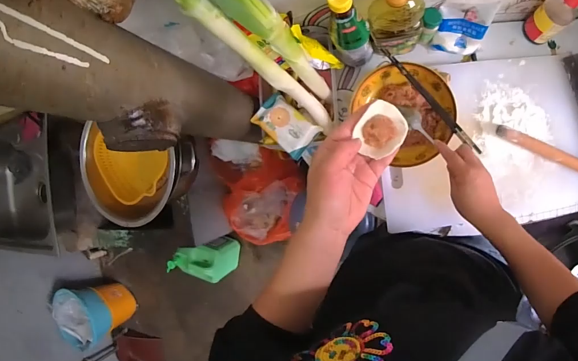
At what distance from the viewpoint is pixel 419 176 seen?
25.76 inches

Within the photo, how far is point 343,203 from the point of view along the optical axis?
333mm

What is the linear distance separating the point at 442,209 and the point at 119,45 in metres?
0.61

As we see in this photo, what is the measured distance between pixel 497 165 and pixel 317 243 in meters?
0.46

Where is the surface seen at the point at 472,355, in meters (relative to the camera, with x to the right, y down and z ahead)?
(0.146, 0.157, 0.245)

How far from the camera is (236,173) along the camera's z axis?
1267mm

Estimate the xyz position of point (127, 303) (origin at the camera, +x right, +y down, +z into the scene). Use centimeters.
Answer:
(-83.6, 62.8, 158.3)

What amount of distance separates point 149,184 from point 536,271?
34.13 inches

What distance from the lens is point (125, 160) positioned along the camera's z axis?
94.0 centimetres

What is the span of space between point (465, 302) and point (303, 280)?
0.567ft

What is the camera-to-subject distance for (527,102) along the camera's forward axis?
569 millimetres

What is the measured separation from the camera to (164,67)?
0.38 metres

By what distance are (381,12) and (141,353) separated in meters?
1.91

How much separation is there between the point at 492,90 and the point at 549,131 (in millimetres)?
150

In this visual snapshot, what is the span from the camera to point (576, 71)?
53.1 cm

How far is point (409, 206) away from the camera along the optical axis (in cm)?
64.9

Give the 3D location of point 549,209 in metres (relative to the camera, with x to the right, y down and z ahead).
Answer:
(0.524, 0.078, 0.579)

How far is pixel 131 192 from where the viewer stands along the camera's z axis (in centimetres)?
87.4
